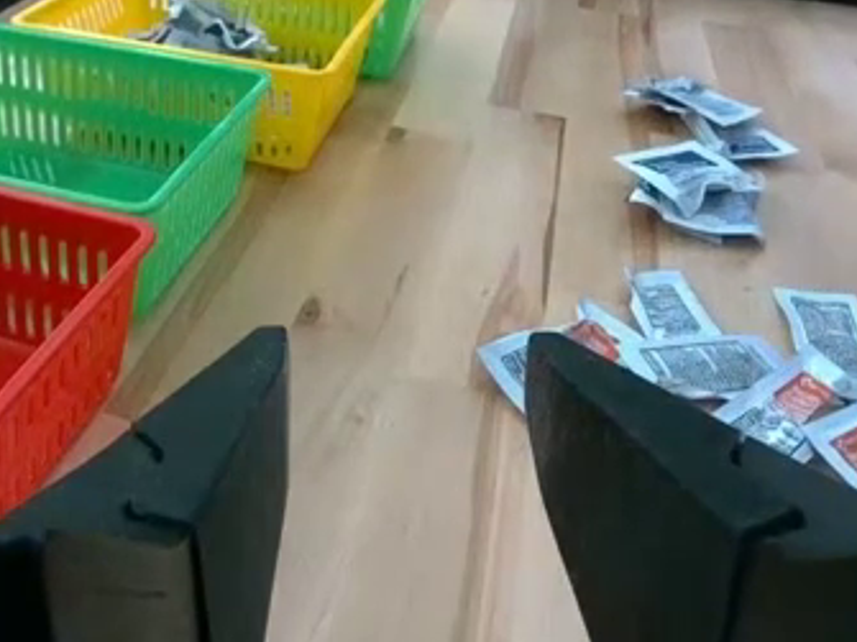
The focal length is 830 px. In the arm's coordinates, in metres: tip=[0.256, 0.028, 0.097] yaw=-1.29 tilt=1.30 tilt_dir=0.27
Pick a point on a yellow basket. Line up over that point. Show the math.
Yellow basket: at (318, 16)
Going straight down, the gripper lands: below the image
Offset right in the image ≈ -0.018 m
Offset up in the image ≈ 0.358 m
Image right, in the arm's axes = (cos(yaw), sin(yaw)) = (cos(-1.29), sin(-1.29)) = (0.277, -0.961)
Image up, in the arm's axes = (-sin(yaw), cos(yaw)) = (0.961, 0.277)
Move = offset right × image right + offset up × image up = -0.018 × (0.277, -0.961) + 0.358 × (0.961, 0.277) = (0.339, 0.116) m
Target = tip + move = (0.256, 0.028) + (0.339, 0.116) = (0.595, 0.144) m
Distance to move = √(0.339² + 0.116²) = 0.358 m
Lined up to begin with (within 0.02 m)? 0.358 ≥ 0.02, so no
